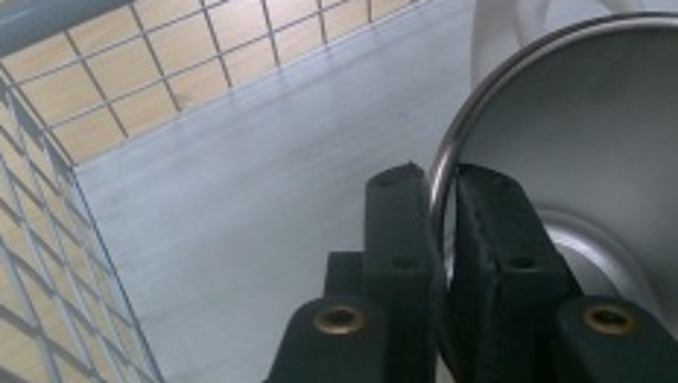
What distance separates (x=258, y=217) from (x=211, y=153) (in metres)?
0.04

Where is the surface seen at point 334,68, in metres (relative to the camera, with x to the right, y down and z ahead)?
(-0.002, -0.057, 0.295)

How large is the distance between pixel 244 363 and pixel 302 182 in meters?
0.08

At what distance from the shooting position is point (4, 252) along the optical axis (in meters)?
0.14

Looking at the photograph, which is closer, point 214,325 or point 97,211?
point 214,325

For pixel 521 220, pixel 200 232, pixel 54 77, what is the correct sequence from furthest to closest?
pixel 54 77 > pixel 200 232 > pixel 521 220

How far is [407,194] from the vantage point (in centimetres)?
10.4

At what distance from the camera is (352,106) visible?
28.2cm

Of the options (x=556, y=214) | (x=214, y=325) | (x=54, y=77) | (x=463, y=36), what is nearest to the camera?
(x=556, y=214)

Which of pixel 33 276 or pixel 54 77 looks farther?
pixel 54 77

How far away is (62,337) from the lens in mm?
251

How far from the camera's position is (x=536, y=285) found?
0.08 metres

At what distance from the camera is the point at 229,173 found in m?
0.27

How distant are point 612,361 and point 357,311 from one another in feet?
0.09

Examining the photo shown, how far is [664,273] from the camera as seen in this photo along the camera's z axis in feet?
0.56

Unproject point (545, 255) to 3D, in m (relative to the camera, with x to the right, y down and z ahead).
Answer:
(0.027, 0.008, 0.081)

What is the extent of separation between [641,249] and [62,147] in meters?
0.23

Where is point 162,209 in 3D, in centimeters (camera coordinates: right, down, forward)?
(-7.1, 0.7, 26.2)

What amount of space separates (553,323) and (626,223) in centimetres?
11.5

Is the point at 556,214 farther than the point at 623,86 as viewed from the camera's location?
Yes

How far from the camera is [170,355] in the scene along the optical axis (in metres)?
0.23

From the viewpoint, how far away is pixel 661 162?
0.528ft

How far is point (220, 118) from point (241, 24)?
72mm
